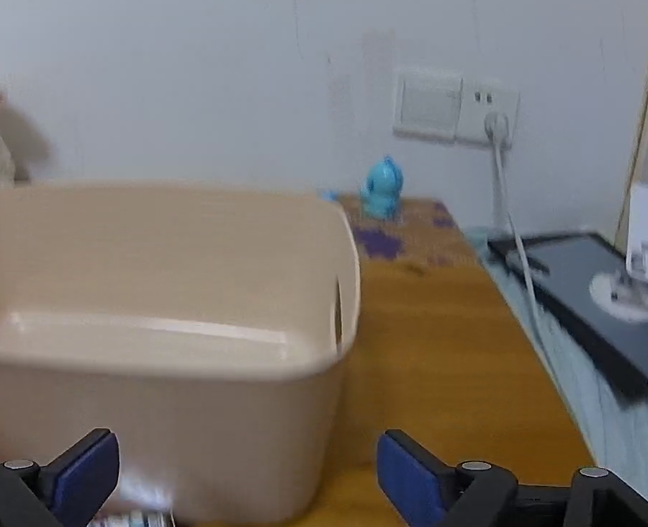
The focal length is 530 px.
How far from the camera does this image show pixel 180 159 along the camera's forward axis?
2.269ft

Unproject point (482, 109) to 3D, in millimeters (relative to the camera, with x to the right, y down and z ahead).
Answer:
(217, -208, 686)

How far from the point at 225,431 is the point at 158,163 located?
0.56 metres

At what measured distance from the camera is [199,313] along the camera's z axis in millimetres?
403

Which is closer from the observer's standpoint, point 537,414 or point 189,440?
point 189,440

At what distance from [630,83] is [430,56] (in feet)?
1.05

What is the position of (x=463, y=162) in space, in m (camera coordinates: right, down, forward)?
(0.195, -0.141, 0.724)

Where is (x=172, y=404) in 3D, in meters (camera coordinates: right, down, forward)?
(-0.058, 0.054, 0.195)

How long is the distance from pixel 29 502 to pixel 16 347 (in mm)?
357

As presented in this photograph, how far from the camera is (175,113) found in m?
0.66

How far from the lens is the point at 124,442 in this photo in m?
0.21

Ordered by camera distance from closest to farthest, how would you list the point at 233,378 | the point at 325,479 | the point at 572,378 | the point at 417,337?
the point at 233,378 → the point at 325,479 → the point at 417,337 → the point at 572,378

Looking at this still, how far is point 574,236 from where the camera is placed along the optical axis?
29.21 inches

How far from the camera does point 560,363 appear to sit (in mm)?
532

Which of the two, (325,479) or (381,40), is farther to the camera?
(381,40)

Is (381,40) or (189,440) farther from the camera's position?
(381,40)

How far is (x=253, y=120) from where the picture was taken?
0.68m

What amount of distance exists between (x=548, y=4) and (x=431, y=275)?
427mm

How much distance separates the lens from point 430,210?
69.9 centimetres

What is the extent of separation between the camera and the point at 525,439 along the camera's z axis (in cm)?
33.5

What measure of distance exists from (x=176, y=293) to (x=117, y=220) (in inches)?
2.85

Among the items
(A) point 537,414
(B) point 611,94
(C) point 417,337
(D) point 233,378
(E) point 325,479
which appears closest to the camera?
(D) point 233,378

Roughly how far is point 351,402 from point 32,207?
0.28 metres
